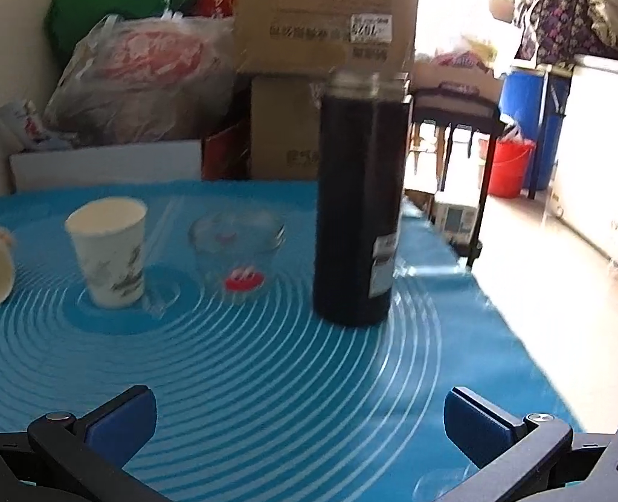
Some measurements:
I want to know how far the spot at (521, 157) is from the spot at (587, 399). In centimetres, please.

156.0

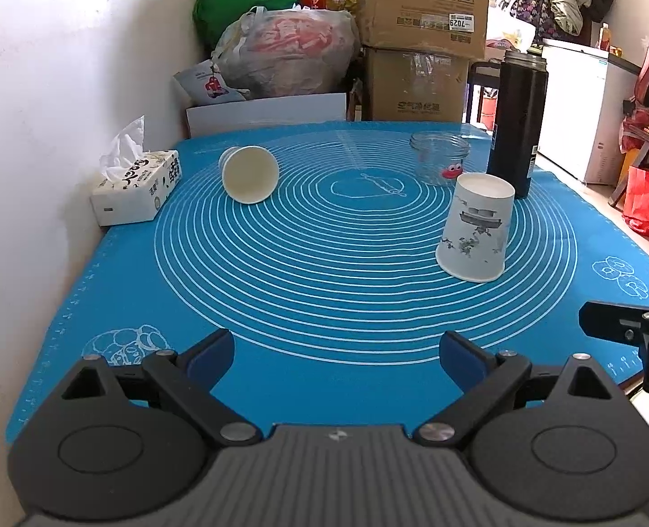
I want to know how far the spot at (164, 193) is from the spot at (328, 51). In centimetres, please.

51.8

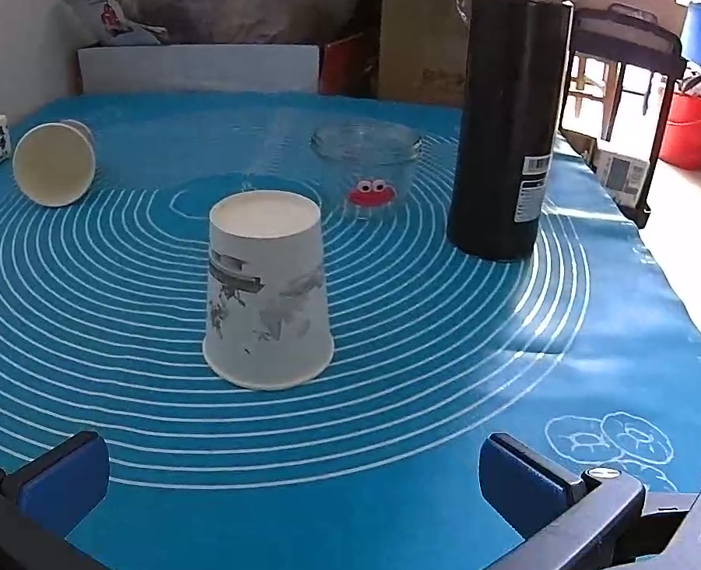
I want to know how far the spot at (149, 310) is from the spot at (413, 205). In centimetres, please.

22.6

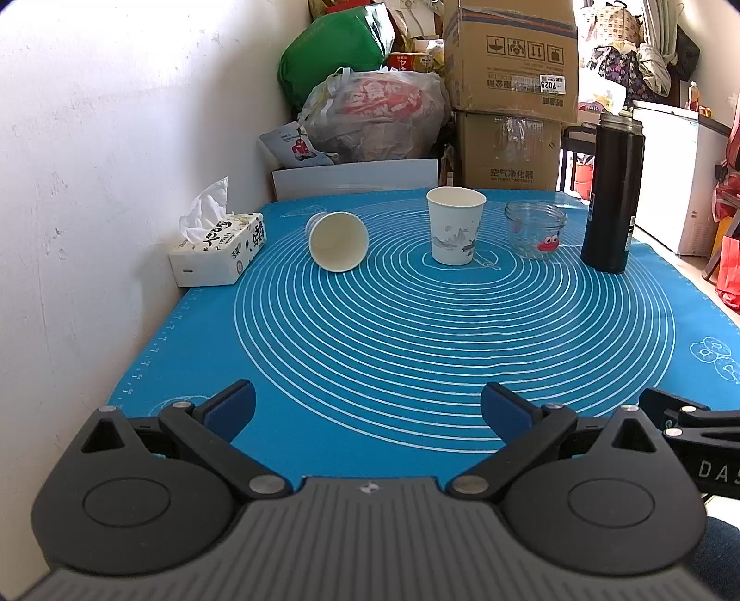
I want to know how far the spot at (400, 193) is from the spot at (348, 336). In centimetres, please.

45.8

